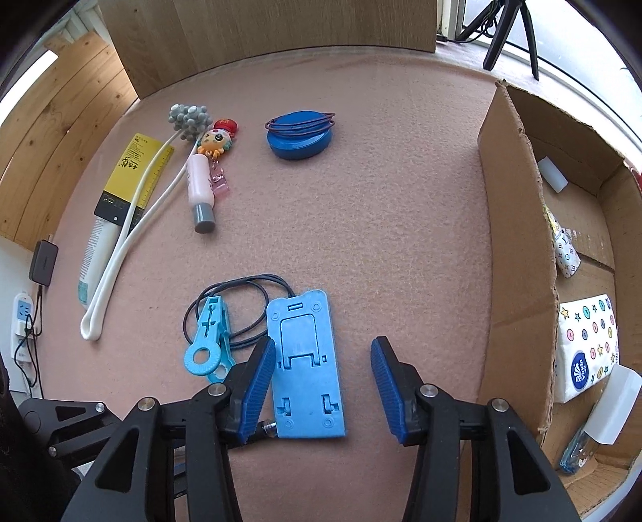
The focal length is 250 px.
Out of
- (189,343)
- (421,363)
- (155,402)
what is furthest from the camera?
(189,343)

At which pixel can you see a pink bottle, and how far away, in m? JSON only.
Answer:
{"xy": [200, 188], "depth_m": 0.153}

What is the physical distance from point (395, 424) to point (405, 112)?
22.0 cm

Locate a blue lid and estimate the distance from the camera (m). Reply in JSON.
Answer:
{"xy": [298, 134], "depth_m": 0.155}

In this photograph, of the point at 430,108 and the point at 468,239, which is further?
the point at 430,108

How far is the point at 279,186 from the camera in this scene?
0.534 ft

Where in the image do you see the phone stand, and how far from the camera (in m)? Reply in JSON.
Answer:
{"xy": [304, 361], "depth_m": 0.118}

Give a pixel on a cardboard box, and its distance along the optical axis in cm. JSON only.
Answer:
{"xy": [517, 240], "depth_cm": 9.1}

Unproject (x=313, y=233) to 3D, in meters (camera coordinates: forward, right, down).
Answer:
(0.148, -0.005, -0.027)

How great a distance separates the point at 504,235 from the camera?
108mm

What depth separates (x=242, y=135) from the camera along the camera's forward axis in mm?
188

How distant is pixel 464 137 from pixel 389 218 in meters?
0.111

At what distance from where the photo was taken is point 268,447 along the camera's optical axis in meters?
0.116

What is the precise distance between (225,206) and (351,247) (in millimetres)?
97

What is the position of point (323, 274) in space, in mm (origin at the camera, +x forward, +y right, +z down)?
(140, 1, -2)

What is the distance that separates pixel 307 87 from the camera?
7.79 inches

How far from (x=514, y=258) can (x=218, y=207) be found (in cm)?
19.0

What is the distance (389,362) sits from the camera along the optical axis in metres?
0.095

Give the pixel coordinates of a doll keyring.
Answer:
(216, 140)

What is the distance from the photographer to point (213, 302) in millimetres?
136

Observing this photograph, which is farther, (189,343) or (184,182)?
(184,182)

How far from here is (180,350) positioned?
5.52 inches

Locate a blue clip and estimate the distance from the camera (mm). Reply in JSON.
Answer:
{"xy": [213, 341], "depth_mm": 113}
